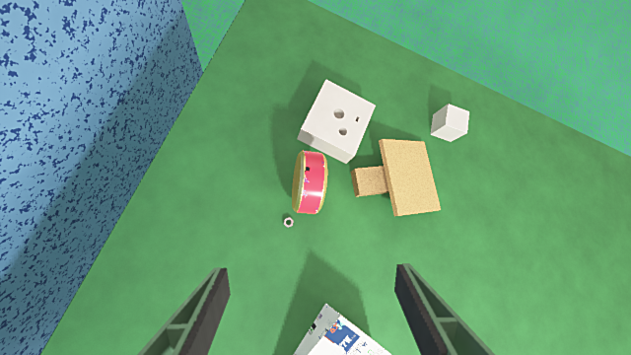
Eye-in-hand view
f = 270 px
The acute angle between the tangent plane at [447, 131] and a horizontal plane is 89 degrees.
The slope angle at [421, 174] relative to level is 17 degrees.
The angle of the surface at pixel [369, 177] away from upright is 90 degrees.
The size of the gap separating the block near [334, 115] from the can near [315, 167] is 2.4 cm.
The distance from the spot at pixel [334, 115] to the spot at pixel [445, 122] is 18.9 cm.
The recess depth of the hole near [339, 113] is 1.4 cm.
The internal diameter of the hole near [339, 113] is 1.7 cm.
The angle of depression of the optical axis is 72 degrees.
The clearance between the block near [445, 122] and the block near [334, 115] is 12.5 cm.
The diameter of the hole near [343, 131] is 1.3 cm.
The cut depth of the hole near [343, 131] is 1.3 cm.
